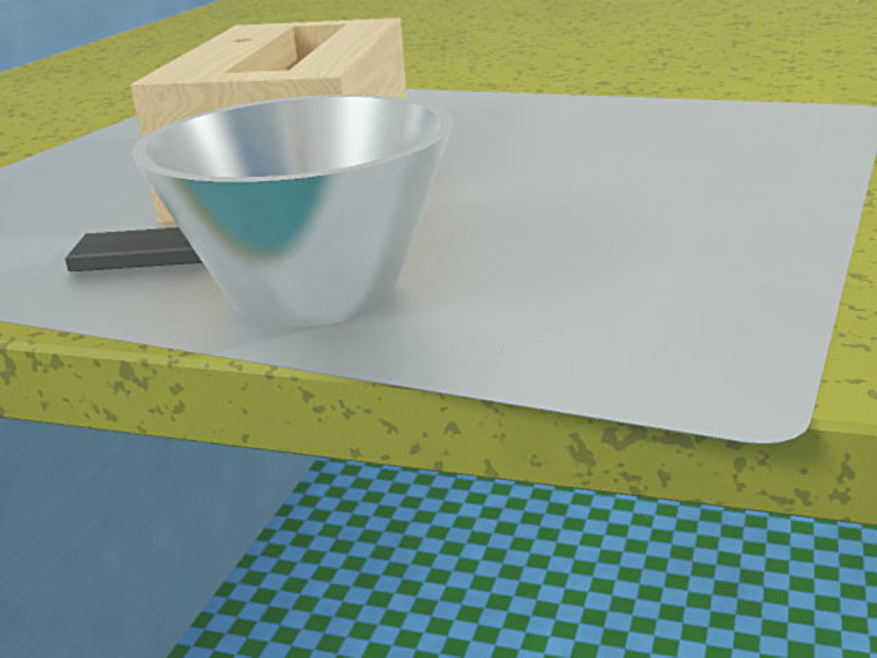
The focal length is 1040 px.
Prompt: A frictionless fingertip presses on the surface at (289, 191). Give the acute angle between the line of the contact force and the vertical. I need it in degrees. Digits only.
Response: 68

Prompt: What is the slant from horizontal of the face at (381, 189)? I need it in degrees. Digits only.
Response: 68

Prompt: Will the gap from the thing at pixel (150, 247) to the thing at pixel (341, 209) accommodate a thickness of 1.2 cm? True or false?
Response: true

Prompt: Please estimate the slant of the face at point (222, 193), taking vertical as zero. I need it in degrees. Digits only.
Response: 22

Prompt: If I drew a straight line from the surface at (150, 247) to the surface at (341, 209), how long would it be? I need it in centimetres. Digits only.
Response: 11.7

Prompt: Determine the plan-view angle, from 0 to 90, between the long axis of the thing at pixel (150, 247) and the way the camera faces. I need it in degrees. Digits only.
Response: 89

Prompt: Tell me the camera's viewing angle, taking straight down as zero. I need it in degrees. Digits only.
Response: 64

